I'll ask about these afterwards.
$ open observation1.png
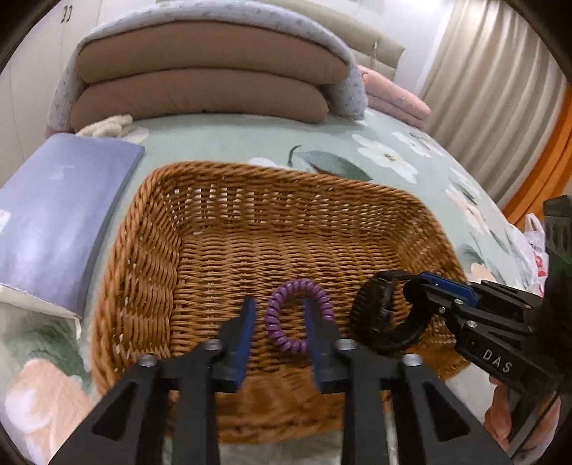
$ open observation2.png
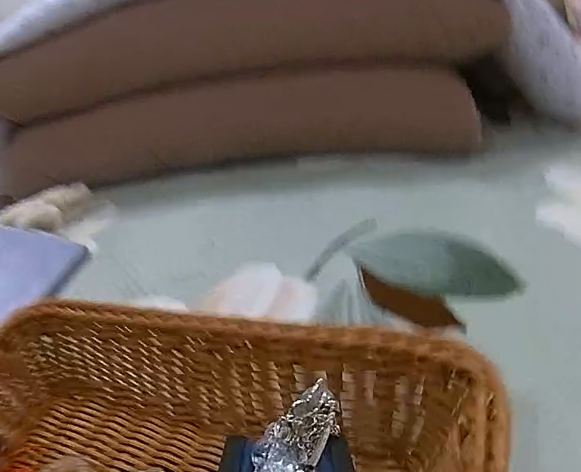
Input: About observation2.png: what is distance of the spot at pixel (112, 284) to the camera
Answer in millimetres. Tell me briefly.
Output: 408 millimetres from the camera.
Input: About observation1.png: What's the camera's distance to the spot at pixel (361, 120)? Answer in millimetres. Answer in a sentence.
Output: The depth is 608 millimetres.
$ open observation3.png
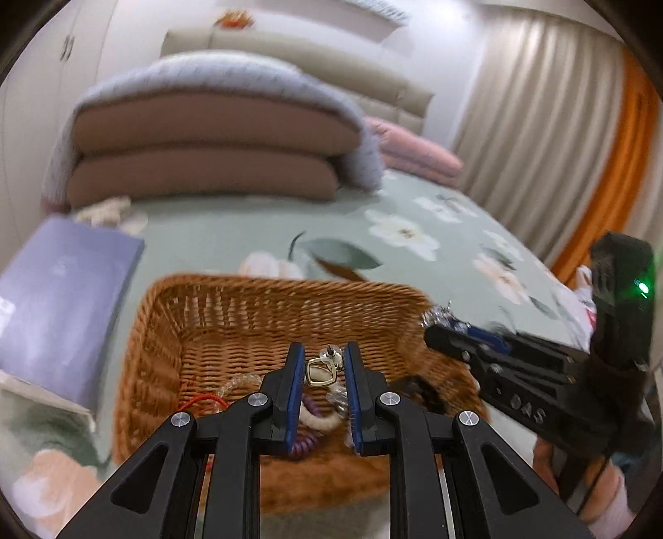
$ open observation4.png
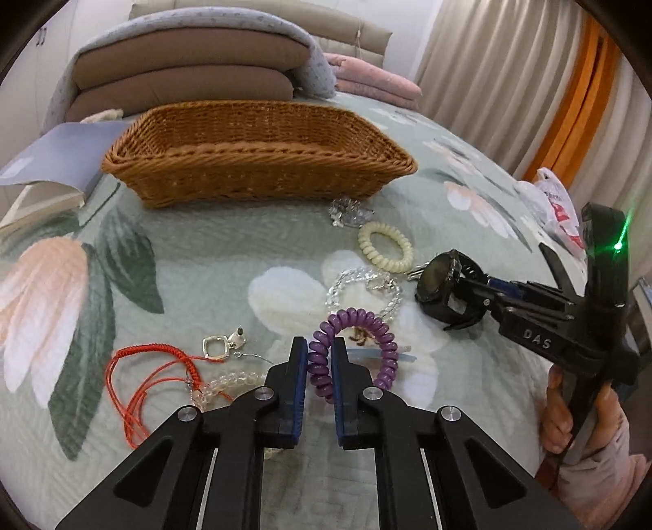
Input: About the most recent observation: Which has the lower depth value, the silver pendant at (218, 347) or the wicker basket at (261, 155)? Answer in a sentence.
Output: The silver pendant is closest.
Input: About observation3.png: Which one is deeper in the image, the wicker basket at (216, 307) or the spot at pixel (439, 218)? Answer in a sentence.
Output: The spot at pixel (439, 218) is further away.
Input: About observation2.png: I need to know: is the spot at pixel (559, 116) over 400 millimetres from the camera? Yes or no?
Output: Yes.
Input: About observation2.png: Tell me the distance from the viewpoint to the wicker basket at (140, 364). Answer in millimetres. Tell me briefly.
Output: Approximately 258 millimetres.
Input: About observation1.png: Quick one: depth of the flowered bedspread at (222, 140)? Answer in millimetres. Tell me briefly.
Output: 334 millimetres.
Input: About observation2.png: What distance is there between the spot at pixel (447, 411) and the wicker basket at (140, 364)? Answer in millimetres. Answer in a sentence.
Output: I'd say 167 millimetres.
